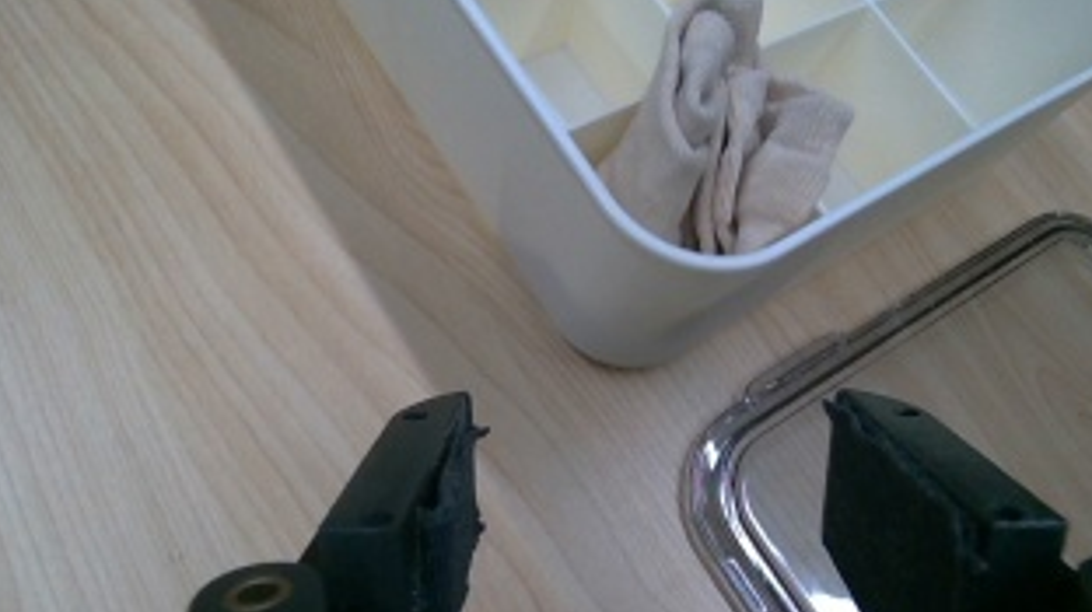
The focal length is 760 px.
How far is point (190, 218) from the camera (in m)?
0.213
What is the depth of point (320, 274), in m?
0.216
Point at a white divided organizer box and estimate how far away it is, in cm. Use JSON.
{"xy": [978, 50], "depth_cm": 26.5}
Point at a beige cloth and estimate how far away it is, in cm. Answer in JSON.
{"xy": [715, 173], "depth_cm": 17.2}
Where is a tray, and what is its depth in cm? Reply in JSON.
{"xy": [1037, 351], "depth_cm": 25.8}
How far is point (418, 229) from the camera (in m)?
0.227
